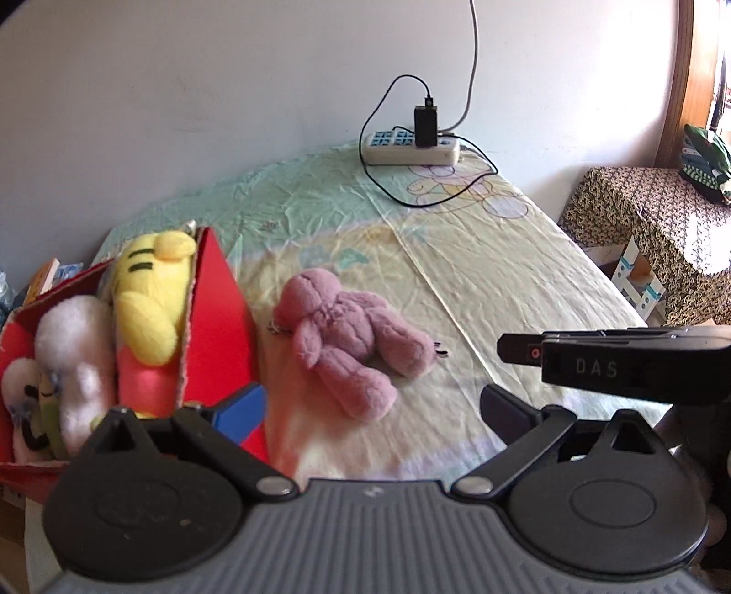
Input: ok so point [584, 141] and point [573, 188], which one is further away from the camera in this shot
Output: point [573, 188]
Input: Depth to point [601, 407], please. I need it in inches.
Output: 9.3 inches
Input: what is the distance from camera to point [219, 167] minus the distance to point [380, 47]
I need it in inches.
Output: 3.1 inches
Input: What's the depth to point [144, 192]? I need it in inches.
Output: 22.0 inches
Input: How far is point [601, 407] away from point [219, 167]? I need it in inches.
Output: 28.0 inches
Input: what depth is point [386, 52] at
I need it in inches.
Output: 20.4 inches
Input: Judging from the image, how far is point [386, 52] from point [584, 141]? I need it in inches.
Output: 24.7 inches
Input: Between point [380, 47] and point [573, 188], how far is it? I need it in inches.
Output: 28.2 inches
